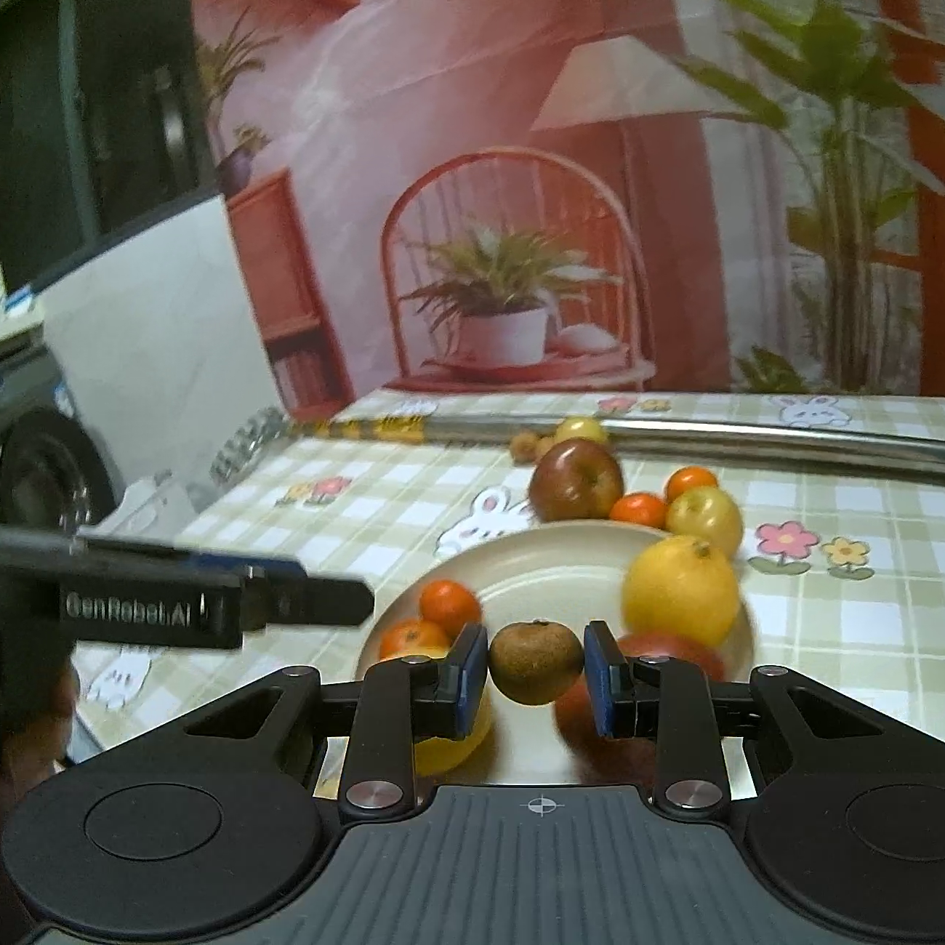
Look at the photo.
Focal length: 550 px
To bring the lemon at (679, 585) to the horizontal middle of the image, push it to the left.
The lemon lies, in relation to the small brown fruit at (533, 661), on the right side of it in the image.
Judged by distance to the camera, the lemon versus the dark apple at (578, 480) is closer.
